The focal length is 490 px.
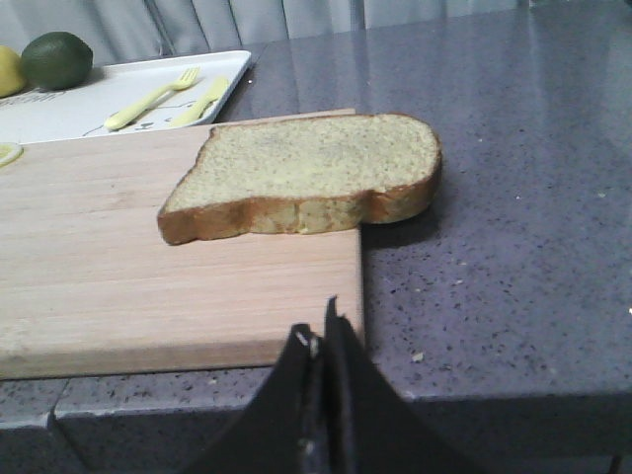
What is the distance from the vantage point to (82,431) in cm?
18.7

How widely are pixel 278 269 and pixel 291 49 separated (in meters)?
0.508

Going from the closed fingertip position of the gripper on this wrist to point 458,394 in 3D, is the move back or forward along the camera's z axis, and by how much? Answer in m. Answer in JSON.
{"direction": "forward", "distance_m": 0.053}

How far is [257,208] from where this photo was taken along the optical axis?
0.783 ft

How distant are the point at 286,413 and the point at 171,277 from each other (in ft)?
0.521

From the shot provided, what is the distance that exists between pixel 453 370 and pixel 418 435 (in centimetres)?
11.8

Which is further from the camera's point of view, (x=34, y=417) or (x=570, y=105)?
(x=570, y=105)

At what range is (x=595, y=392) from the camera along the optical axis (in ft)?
0.538

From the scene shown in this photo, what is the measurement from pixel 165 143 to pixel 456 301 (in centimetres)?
25.5

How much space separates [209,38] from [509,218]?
0.591m

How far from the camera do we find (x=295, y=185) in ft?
0.809

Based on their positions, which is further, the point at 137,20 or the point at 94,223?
the point at 137,20

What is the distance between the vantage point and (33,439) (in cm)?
18.7

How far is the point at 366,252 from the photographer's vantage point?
248 mm

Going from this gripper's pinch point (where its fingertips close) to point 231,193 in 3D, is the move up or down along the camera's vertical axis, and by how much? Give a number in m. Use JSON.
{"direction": "up", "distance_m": 0.048}

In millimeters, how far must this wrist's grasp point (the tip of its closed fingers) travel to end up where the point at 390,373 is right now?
73

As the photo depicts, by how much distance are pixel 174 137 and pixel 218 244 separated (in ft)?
0.547

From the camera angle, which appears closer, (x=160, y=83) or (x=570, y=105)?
(x=570, y=105)

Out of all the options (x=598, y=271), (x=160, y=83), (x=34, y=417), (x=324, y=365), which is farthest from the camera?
(x=160, y=83)

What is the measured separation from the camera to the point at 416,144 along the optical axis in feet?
0.885

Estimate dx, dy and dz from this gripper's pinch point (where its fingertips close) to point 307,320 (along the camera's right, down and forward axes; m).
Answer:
(-0.005, 0.004, 0.070)

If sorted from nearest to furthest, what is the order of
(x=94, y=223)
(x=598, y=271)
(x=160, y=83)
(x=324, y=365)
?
(x=324, y=365) → (x=598, y=271) → (x=94, y=223) → (x=160, y=83)

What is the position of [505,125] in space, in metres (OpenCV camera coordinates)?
(0.139, -0.072, 0.354)

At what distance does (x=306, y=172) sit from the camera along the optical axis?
258 millimetres

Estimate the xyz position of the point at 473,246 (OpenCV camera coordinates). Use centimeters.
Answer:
(7.9, 1.0, 24.0)

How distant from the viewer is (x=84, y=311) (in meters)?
0.211

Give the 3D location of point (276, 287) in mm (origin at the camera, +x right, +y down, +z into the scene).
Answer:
(-16, 26, 206)
